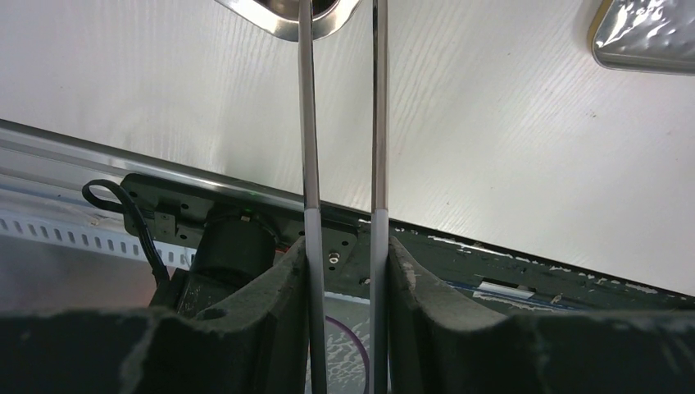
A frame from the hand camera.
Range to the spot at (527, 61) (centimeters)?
22.2

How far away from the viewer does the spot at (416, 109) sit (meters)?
0.245

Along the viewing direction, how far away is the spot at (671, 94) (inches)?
9.4

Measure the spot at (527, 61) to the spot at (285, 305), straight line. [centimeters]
21.7

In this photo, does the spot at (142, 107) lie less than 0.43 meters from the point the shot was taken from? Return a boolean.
true

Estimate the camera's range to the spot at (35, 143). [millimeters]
259

